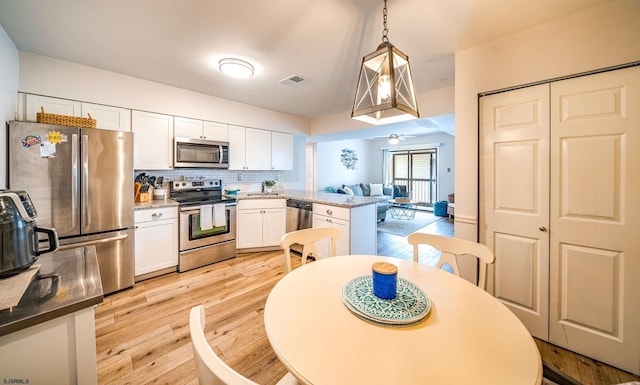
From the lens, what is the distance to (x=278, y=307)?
0.99m

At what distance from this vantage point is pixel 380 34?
1996 millimetres

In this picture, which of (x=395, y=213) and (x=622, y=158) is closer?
(x=622, y=158)

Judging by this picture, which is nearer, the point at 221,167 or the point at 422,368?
the point at 422,368

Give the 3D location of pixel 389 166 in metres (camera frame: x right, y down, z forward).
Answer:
(2.68, -1.00, 9.16)

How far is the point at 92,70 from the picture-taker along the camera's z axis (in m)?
2.69

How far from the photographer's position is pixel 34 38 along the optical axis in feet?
7.00

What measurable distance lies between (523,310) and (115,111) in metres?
4.62

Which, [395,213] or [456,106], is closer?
[456,106]

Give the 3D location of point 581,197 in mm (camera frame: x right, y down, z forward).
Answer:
(1880, 36, 1709)

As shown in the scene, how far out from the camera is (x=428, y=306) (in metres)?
0.97

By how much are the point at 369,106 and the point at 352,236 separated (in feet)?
6.33

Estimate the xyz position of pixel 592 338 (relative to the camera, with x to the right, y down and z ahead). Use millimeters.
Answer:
(1924, 1031, 1679)

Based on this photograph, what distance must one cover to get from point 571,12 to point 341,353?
2.65 meters

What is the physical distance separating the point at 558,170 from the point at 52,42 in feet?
14.6

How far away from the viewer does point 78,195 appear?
2.28 m

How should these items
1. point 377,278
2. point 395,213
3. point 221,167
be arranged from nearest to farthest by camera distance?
point 377,278 → point 221,167 → point 395,213

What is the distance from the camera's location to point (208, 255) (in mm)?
3281

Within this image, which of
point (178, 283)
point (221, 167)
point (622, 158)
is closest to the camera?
point (622, 158)

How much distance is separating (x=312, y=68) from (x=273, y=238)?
8.35 feet

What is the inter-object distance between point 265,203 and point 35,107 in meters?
2.67

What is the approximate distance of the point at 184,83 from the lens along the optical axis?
3.14m

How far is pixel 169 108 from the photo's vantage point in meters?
3.24
